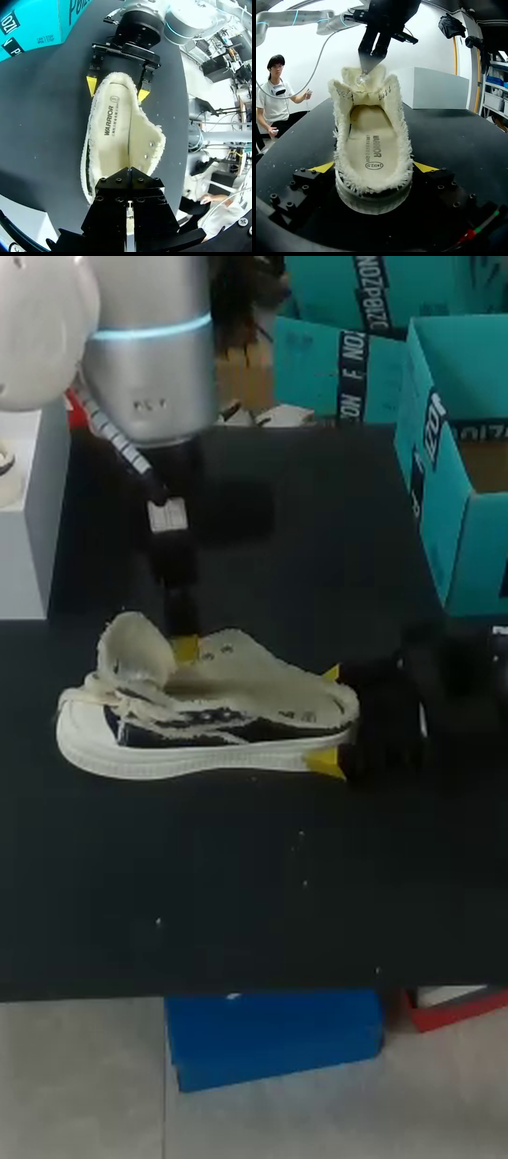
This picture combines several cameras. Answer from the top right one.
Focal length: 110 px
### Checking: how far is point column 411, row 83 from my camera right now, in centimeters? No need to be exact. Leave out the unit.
34

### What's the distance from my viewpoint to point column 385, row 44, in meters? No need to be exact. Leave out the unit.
0.14

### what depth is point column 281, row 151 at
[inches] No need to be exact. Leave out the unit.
5

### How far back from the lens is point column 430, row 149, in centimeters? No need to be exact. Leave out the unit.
16

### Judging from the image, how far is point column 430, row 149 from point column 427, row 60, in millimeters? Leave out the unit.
1324

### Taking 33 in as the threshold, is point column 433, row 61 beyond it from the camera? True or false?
true

